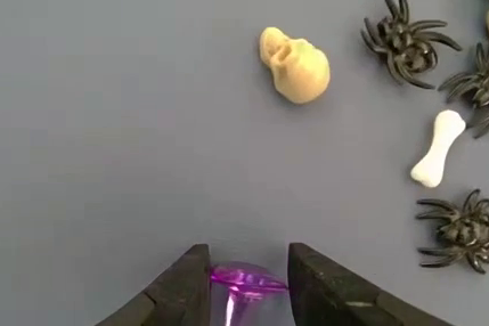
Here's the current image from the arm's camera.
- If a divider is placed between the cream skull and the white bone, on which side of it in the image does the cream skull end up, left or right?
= left
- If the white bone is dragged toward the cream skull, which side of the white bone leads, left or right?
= left
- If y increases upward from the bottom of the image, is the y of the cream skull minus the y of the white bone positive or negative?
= positive
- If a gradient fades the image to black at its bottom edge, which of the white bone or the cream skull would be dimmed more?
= the white bone
